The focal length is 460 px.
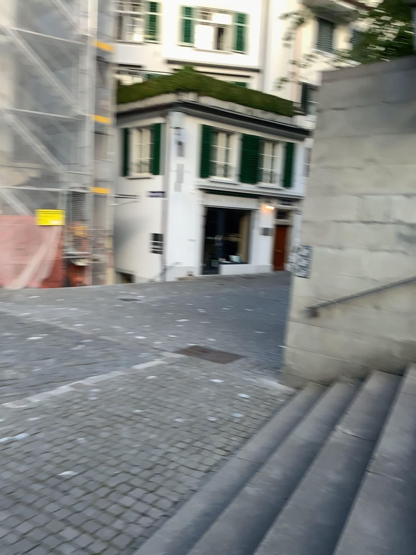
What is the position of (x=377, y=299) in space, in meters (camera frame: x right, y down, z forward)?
(1.70, 0.28, 4.64)

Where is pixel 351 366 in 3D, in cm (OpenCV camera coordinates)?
(146, 96, 470)

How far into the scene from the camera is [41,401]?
4.46 meters

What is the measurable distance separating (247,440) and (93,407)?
1556 mm

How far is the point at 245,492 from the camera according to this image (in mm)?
2658

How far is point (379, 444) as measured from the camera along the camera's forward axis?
9.13 ft

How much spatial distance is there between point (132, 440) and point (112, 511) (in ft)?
3.15

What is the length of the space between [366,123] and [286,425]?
306 centimetres

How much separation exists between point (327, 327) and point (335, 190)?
4.80ft

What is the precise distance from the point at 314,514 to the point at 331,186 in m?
3.54

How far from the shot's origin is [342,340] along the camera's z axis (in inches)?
191

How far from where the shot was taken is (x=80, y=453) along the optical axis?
3.46m

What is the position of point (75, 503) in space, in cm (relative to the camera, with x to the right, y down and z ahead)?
(-80, 141, 283)

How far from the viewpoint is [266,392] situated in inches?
192

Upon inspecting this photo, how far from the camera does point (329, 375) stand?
15.9 feet

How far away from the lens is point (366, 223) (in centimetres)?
470

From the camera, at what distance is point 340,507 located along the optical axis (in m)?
2.29

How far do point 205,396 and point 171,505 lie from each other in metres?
1.96
